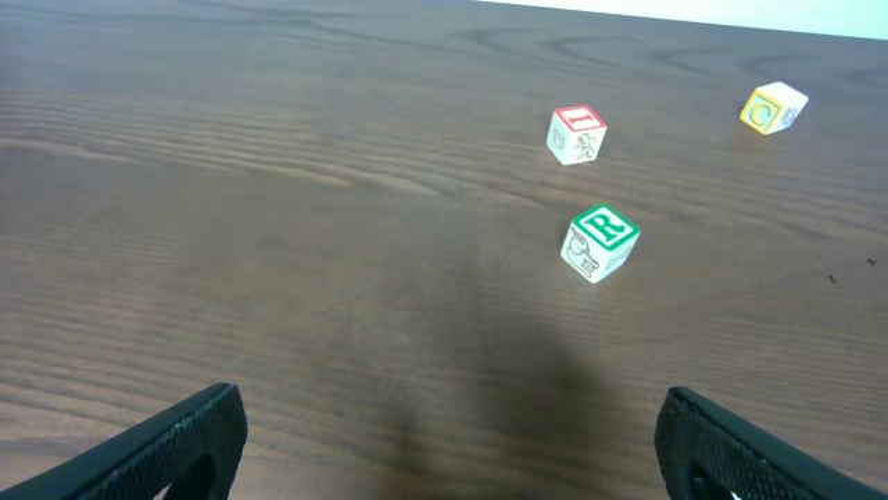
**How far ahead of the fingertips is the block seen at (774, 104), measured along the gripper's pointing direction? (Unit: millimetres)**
314 millimeters along the approach axis.

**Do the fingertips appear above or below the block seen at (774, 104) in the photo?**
In the photo, the fingertips are below the block seen at (774, 104).

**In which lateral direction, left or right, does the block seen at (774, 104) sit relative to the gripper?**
Right, judging by the image.

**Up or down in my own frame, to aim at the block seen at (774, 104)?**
Direction: up.

